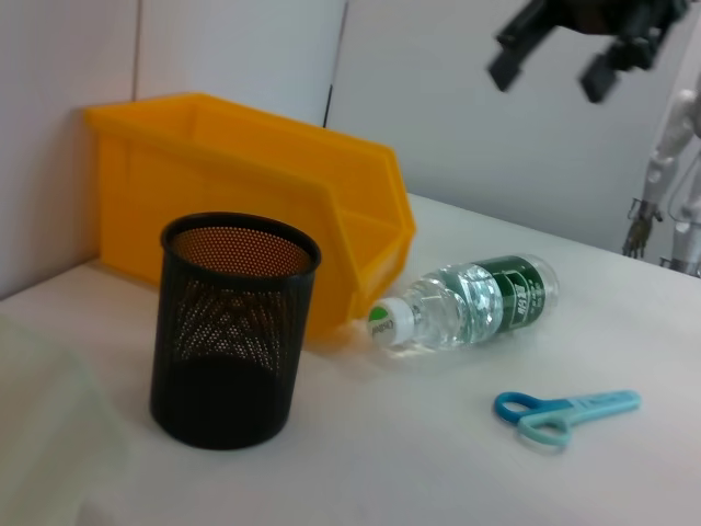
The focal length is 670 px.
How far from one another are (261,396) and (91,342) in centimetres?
13.6

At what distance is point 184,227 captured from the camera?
0.358m

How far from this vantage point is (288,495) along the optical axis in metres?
0.332

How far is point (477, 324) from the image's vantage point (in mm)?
480

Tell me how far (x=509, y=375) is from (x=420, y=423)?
0.347ft

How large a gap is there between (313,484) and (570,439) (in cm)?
17.7

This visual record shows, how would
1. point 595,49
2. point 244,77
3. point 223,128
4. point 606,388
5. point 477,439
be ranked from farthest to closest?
point 595,49 → point 244,77 → point 223,128 → point 606,388 → point 477,439

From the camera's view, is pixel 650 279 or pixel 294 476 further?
pixel 650 279

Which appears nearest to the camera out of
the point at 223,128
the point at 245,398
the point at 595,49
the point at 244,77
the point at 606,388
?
the point at 245,398

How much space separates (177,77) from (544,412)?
0.386 m

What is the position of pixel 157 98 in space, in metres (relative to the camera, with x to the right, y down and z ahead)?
(-0.149, -0.134, 0.537)

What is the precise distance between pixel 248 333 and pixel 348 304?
116mm

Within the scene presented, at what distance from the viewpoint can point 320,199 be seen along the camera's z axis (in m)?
0.414

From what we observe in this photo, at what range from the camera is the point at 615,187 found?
2.674 feet

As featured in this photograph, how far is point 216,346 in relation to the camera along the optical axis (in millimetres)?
329

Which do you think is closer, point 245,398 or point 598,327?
point 245,398

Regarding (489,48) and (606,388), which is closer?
(606,388)

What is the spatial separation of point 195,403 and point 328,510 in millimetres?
85

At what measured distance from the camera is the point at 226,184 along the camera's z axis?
1.435ft

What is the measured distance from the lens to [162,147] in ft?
1.452

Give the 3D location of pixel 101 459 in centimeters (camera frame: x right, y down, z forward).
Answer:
(-9.8, 7.8, 27.2)

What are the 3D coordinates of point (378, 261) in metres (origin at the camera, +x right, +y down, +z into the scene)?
(0.025, -0.003, 0.469)

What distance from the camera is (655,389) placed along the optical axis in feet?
1.659
